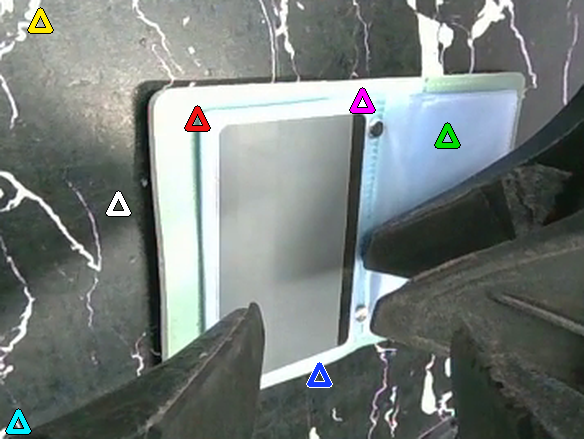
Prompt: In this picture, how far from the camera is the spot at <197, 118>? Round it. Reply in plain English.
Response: The camera is 18cm from the spot at <197, 118>.

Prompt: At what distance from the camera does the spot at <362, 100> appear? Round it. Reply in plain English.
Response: About 21cm from the camera.

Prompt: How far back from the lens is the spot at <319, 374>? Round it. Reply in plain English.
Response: It's roughly 25cm from the lens.

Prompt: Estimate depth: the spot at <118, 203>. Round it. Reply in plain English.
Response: About 18cm.

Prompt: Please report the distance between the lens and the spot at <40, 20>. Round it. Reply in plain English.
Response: 15cm, roughly.

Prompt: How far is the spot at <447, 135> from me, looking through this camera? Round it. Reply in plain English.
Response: Somewhere near 24cm.

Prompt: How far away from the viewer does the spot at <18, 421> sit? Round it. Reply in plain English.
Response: Somewhere near 18cm.

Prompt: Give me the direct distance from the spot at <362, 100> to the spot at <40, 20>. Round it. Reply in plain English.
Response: Roughly 10cm in a straight line.

